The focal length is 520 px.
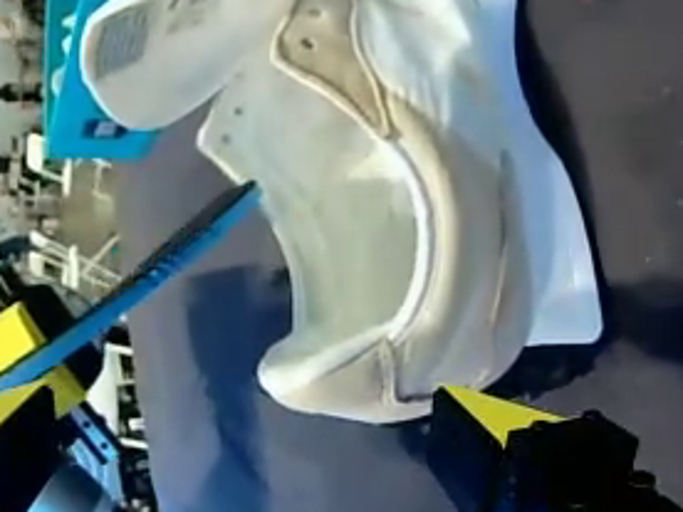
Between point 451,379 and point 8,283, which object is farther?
point 8,283

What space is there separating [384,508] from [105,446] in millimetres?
174

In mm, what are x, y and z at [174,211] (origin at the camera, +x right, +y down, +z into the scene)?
(-195, -51, 587)

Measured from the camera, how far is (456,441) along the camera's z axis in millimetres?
102

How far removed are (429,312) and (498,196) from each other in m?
0.047

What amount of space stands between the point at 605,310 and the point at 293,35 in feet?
0.502

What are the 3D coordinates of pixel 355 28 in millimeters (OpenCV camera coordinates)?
(6, -73, 157)

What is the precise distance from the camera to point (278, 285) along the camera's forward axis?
392 millimetres

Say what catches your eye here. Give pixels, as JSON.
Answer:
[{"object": "shoe", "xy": [397, 191]}, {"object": "insole", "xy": [164, 270]}]

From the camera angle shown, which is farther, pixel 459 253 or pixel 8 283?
pixel 8 283

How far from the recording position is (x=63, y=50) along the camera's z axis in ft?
2.097

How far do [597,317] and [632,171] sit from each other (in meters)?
0.055

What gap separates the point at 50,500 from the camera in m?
0.348

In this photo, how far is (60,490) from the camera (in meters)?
0.357

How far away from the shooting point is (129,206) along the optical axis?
30.00 inches

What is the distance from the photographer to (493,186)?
164mm

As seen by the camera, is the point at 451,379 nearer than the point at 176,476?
Yes

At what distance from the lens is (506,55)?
0.198 metres
